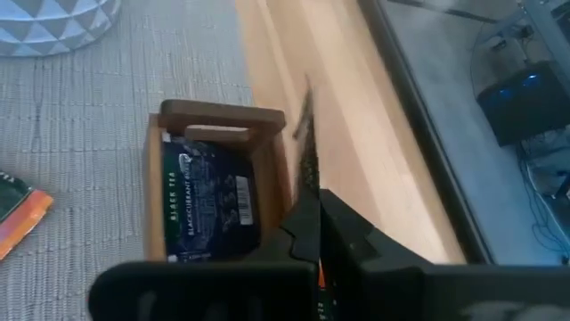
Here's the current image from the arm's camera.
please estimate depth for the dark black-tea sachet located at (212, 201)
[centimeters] Approx. 15.6 centimeters.
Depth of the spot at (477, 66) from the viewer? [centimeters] Approx. 234.5 centimeters.
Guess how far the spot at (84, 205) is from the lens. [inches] Approx. 6.3 inches.
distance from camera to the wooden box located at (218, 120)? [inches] Approx. 6.0 inches.
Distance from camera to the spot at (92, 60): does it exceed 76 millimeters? Yes.
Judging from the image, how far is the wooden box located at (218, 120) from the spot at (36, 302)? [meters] Approx. 0.125 meters.
